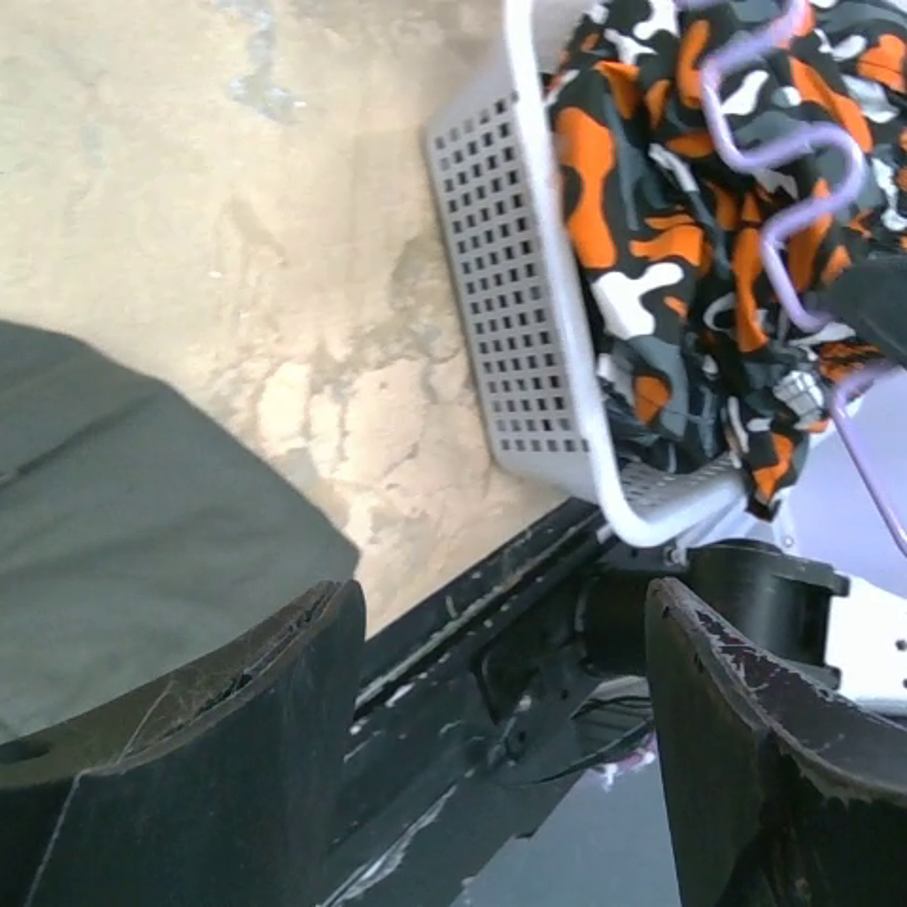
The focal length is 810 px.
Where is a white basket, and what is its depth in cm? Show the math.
Pixel: (490, 155)
Edge pixels: (487, 62), (641, 544)
Span in pixels = sqrt((641 - 487)^2 + (544 - 62)^2) = 506 px
Actual span ≈ 22.7 cm
Depth = focal length * actual span / span in pixels = 810 * 22.7 / 506 = 36.3 cm
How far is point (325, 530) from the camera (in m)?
0.317
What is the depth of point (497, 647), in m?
0.436
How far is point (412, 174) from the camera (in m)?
0.418
